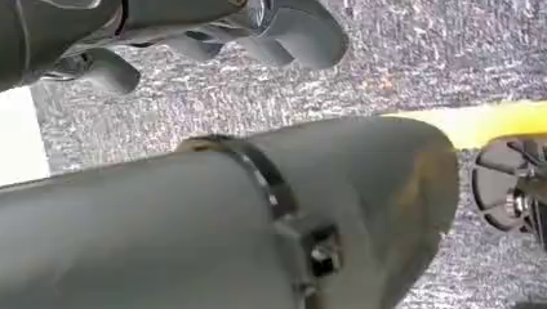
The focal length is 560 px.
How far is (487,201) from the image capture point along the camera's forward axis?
546 mm

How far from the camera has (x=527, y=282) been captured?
0.554 metres

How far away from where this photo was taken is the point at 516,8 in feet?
1.687

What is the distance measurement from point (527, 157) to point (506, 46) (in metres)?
0.098

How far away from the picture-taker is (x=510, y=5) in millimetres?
516

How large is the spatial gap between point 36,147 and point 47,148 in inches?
1.15

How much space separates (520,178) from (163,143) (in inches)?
18.04

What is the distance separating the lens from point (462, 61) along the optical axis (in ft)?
1.787

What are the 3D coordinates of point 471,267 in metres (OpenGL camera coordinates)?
(0.194, -0.113, -0.579)

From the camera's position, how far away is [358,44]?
0.597m

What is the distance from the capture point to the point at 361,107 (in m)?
0.606

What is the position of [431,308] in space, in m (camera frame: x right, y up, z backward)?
(0.166, -0.164, -0.611)

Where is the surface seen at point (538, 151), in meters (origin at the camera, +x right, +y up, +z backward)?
(0.223, 0.001, -0.513)

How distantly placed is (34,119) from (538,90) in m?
0.773

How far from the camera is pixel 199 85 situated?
72.6 cm

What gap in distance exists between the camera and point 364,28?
59.1 centimetres
